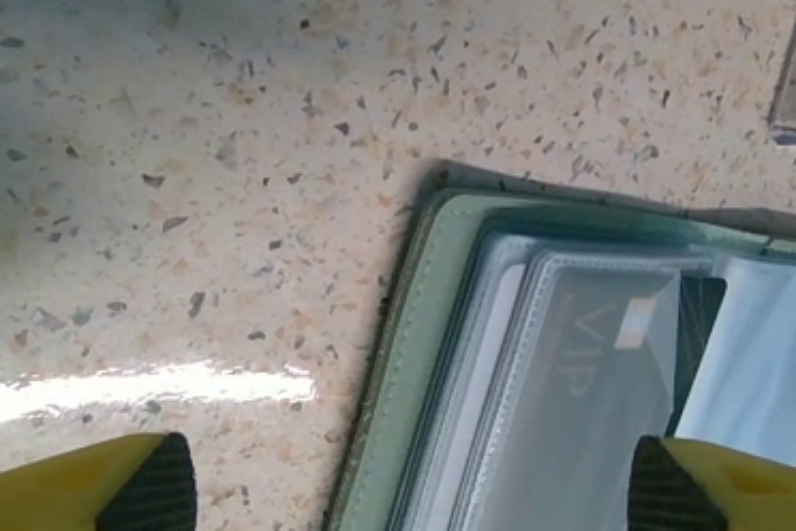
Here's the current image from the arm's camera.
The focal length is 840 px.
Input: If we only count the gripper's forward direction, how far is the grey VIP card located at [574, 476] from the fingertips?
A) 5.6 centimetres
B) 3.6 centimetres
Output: A)
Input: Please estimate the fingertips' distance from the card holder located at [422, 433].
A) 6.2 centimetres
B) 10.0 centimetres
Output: A)
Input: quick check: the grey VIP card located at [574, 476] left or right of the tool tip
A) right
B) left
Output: A)
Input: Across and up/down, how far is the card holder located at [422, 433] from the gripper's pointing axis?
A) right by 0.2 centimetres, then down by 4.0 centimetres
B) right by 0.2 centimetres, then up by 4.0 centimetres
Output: A)
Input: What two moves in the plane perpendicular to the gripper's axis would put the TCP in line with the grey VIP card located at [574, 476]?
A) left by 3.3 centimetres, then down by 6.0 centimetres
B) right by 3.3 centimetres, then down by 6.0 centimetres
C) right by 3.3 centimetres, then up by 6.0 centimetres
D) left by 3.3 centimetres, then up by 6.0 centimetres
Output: B)
